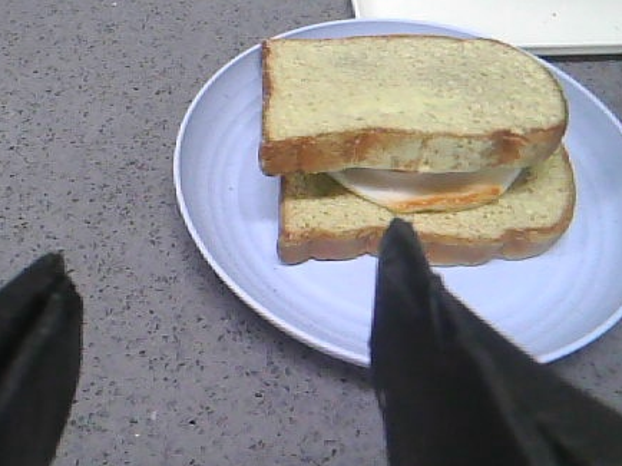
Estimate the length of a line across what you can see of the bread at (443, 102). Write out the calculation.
Actual span ≈ 14.0 cm
Endpoints: (263, 106), (564, 100)
Span in pixels = √((564 - 263)² + (106 - 100)²) = 301 px
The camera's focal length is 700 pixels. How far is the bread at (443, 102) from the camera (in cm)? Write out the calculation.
Depth = focal length × actual span / span in pixels = 700 × 14.0 / 301 = 32.6 cm
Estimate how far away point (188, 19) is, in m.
0.476
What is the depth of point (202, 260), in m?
0.343
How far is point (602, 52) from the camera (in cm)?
43.2
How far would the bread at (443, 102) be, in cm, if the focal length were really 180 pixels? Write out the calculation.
Depth = focal length × actual span / span in pixels = 180 × 14.0 / 301 = 8.4 cm
